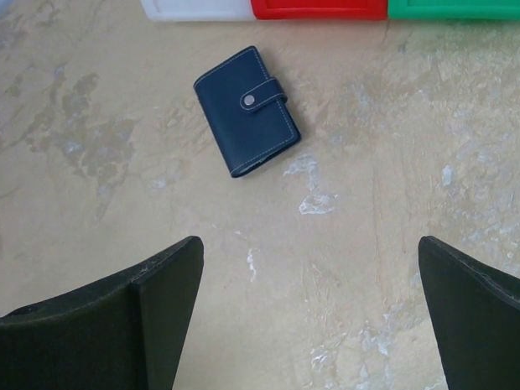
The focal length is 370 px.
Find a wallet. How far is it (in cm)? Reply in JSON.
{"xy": [241, 94], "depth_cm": 33.6}
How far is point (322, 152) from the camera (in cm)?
32.8
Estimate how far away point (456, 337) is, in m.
0.111
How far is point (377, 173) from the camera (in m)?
0.312
